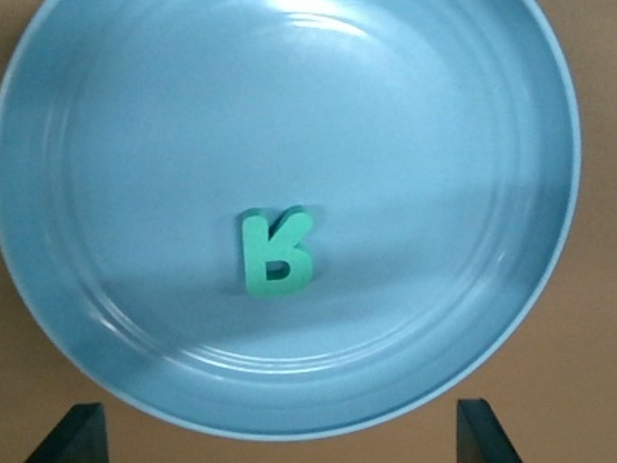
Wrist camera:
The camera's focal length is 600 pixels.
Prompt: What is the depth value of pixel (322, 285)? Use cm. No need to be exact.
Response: Roughly 23 centimetres from the viewpoint.

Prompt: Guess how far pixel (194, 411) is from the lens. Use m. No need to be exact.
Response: I'd say 0.23 metres.

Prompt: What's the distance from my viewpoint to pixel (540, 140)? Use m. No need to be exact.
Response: Roughly 0.21 metres from the viewpoint.

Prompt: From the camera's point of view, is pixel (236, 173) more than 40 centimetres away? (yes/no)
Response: no

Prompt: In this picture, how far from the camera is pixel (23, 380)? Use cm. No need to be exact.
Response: The depth is 24 centimetres.

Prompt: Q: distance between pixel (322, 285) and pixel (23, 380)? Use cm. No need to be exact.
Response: About 12 centimetres, straight-line.

